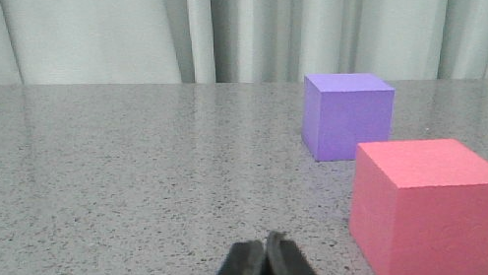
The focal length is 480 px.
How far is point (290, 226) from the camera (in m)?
0.304
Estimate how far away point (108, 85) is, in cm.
61.2
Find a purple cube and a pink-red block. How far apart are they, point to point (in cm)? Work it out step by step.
Purple cube: at (347, 112), depth ≈ 38.5 cm
Pink-red block: at (431, 204), depth ≈ 23.0 cm
Gap in the image plane ≈ 6.0 cm
Depth gap = 38.5 − 23.0 = 15.5 cm
Straight-line distance = √(gap in the image plane² + depth gap²) = √(6.0² + 15.5²) = 16.6 cm
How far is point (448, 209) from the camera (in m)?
0.232
